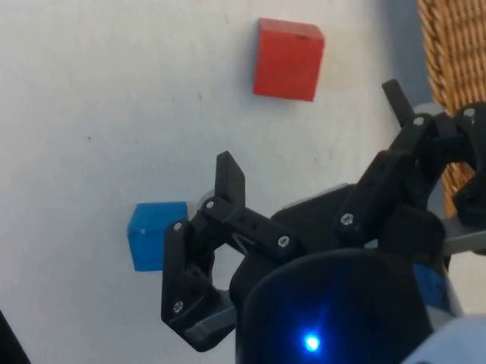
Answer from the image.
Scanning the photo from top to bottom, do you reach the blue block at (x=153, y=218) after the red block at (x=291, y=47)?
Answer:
yes
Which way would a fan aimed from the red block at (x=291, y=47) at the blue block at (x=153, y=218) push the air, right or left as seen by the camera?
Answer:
left
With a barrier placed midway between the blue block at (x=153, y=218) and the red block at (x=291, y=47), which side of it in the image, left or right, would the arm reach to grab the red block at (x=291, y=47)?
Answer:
right
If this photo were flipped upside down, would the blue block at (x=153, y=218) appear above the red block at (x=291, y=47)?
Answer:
yes
